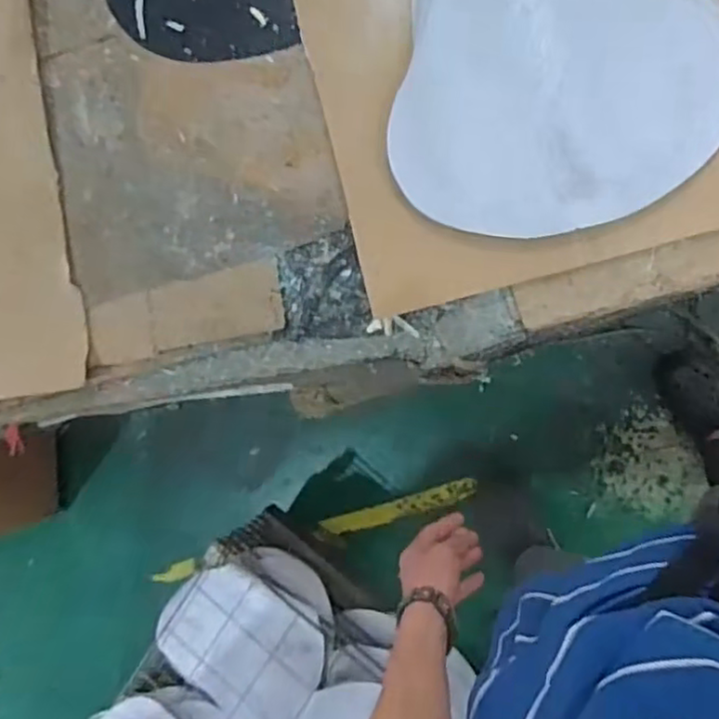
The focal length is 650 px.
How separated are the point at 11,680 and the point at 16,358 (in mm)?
1309

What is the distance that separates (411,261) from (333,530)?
978 mm

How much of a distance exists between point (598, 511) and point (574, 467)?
9.6 centimetres

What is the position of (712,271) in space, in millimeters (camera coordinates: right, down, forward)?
(353, -86, 600)

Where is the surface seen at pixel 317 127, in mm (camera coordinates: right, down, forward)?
(-45, -265, 727)

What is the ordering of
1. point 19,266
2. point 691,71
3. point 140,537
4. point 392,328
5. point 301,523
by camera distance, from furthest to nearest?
point 140,537, point 301,523, point 19,266, point 392,328, point 691,71

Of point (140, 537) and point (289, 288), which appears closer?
point (289, 288)

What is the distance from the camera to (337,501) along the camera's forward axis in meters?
1.558

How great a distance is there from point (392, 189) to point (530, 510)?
0.921 metres

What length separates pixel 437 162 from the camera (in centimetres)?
63.5

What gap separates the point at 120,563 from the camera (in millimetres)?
1805

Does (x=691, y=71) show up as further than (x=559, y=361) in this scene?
No

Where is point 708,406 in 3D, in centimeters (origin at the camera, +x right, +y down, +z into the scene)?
(68.6, 9.2, 122.0)

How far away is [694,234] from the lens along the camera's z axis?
0.593 meters

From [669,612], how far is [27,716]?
1944 mm

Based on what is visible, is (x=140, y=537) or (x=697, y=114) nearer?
(x=697, y=114)

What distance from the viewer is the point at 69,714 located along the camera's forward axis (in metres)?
1.868

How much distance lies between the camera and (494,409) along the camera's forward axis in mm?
1421

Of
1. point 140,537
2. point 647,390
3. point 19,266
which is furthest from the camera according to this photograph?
point 140,537

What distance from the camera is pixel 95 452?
1752 mm

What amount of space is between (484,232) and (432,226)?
72 mm

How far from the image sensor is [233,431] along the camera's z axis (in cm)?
162.0

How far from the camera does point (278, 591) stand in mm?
1330
